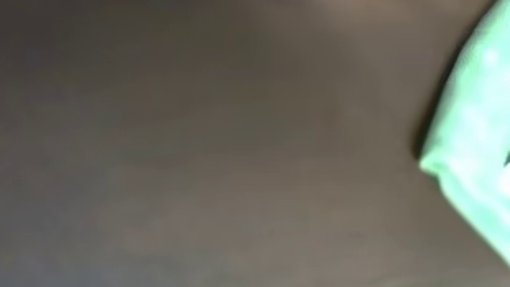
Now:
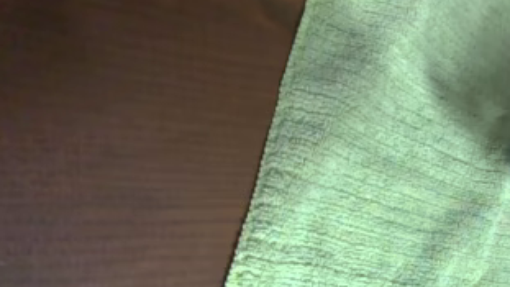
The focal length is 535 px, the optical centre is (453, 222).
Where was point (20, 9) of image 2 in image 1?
out of view
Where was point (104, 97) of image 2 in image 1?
[117, 63]
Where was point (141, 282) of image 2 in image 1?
[172, 228]
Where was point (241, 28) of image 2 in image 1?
out of view
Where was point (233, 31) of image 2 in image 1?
out of view
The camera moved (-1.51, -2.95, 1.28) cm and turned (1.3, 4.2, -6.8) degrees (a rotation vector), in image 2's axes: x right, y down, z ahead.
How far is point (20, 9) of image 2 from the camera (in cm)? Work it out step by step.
Match in image 1: out of view, so can't triangulate
Estimated depth: about 16.6 cm
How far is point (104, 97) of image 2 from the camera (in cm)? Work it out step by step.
Match in image 1: (117, 63)
Lens distortion: too large to triangulate
Estimated depth: about 18.4 cm
